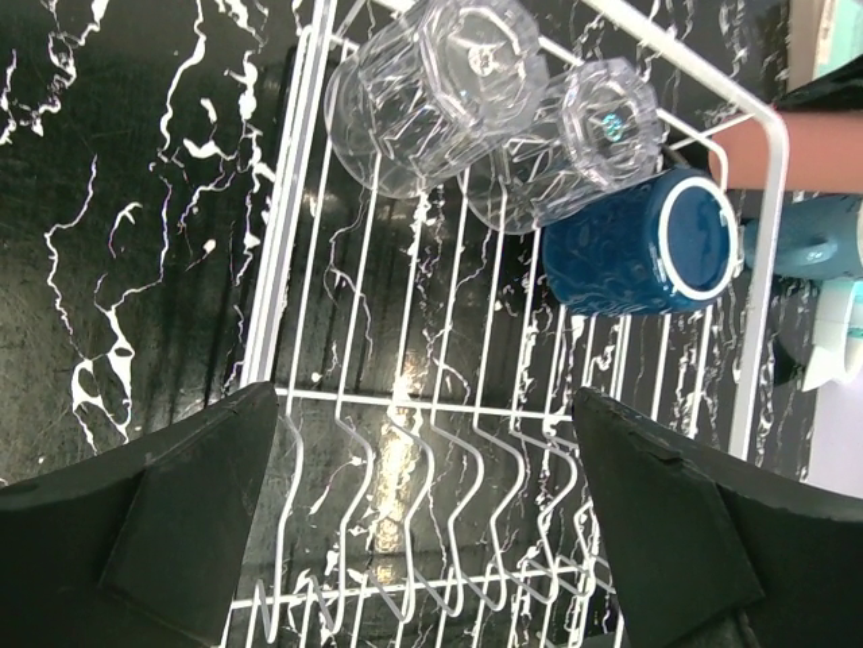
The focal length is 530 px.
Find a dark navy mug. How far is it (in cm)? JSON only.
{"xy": [651, 249], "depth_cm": 28.4}
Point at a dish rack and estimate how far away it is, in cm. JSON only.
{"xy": [546, 577], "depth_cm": 40.1}
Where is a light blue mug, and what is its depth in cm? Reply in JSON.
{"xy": [819, 246], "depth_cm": 43.4}
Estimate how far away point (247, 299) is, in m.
0.28
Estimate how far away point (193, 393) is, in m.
0.27
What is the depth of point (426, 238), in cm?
33.2
